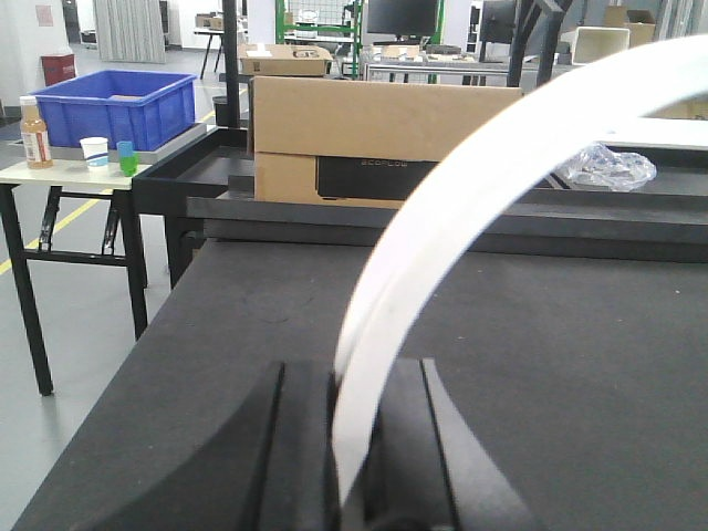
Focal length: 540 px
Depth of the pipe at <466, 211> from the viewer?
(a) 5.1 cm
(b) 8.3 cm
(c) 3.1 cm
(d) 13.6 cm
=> b
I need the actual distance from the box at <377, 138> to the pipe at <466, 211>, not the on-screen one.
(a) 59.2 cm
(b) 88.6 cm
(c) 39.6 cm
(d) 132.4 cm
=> b
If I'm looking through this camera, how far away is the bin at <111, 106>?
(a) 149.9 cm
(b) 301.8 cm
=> a
